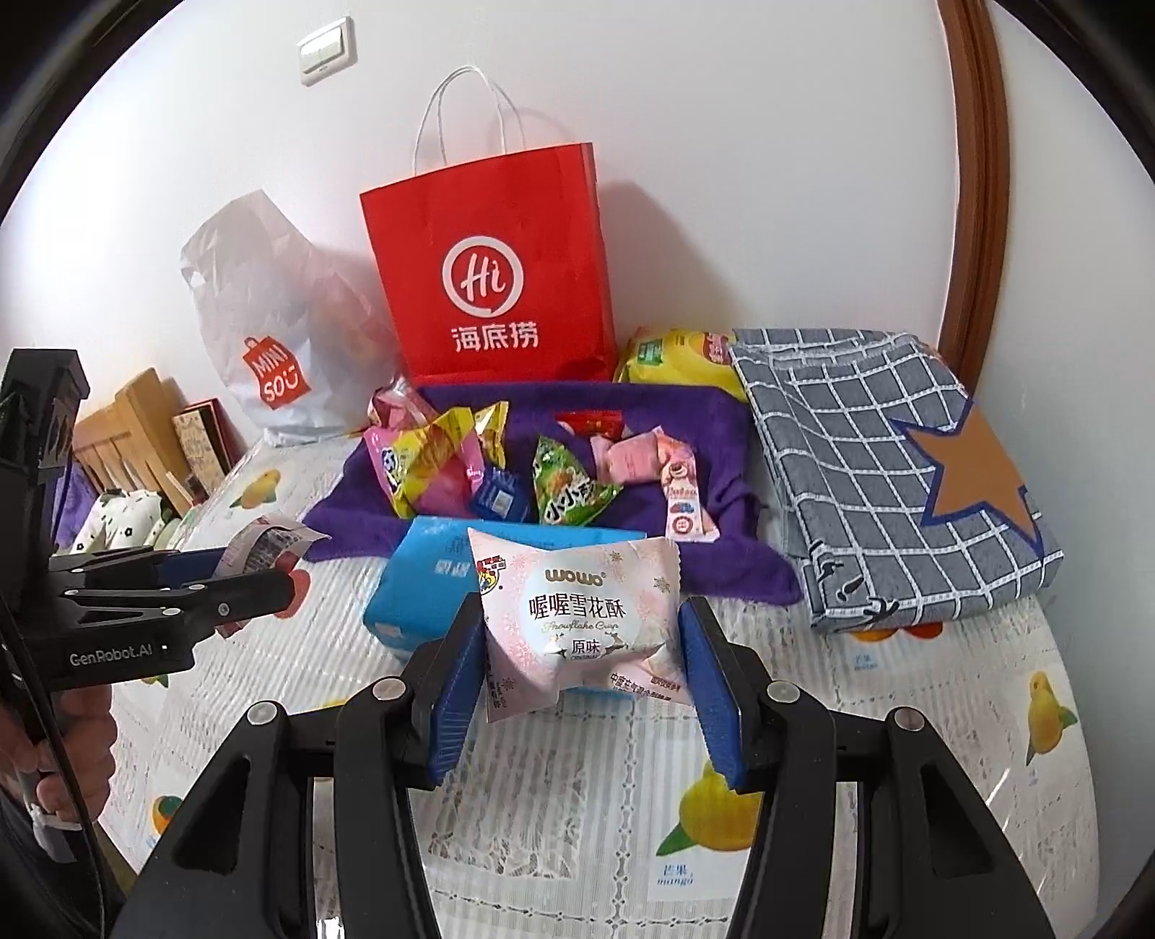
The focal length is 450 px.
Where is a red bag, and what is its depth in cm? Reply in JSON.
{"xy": [491, 252], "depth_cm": 36.2}
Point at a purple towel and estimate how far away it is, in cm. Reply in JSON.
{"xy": [359, 519], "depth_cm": 31.8}
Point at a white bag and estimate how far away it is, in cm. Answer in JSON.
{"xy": [302, 350], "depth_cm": 39.4}
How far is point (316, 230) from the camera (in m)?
0.447
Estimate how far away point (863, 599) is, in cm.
22.2
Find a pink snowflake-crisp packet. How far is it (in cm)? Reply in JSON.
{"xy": [571, 617], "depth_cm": 10.0}
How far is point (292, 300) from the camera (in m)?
0.357
